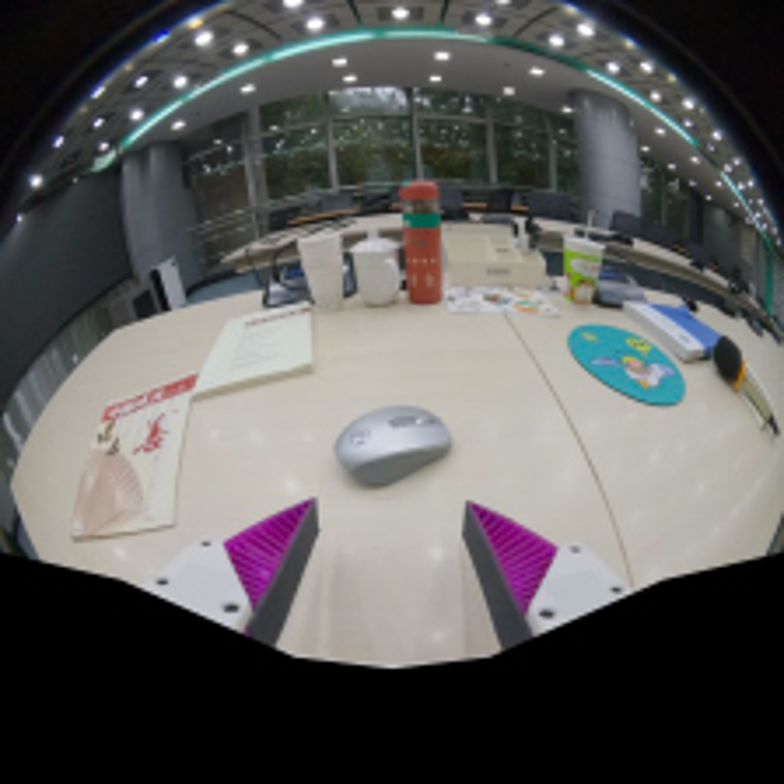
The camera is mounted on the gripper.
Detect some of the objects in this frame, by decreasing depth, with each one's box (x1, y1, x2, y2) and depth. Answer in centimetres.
1. beige box: [441, 224, 546, 287]; 60.8 cm
2. sticker sheet: [444, 287, 560, 318]; 54.8 cm
3. white mug: [350, 231, 402, 304]; 47.7 cm
4. white paper cup: [298, 234, 343, 312]; 47.6 cm
5. white notebook: [192, 304, 312, 396]; 44.8 cm
6. green and white cup: [564, 234, 606, 304]; 44.4 cm
7. red bottle: [399, 182, 441, 304]; 42.9 cm
8. teal round mouse pad: [567, 326, 686, 406]; 34.5 cm
9. silver computer mouse: [336, 406, 452, 486]; 23.7 cm

